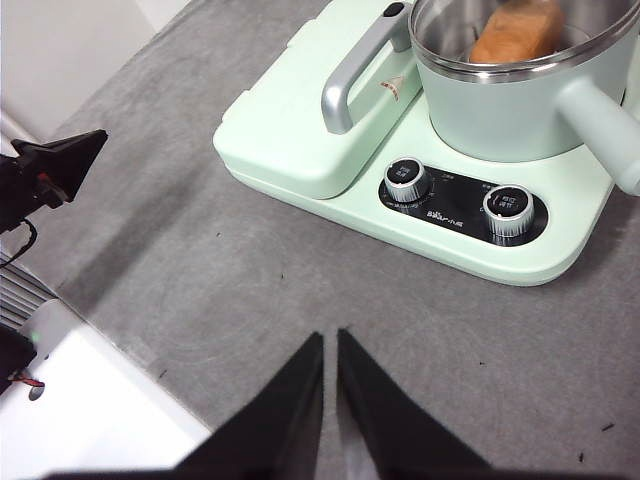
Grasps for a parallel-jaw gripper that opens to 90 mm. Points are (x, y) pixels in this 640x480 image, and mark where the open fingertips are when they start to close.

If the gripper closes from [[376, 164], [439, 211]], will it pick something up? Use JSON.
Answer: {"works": true}

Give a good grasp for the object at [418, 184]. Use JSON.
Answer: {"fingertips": [[374, 166], [443, 208]]}

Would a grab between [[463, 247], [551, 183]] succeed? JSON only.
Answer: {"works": false, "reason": "blocked"}

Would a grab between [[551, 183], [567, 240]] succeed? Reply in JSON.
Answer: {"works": false, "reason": "misses"}

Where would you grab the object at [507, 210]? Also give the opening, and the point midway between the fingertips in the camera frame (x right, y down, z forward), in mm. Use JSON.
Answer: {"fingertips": [[468, 218], [552, 212]], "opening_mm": 56, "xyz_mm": [130, -17, 324]}

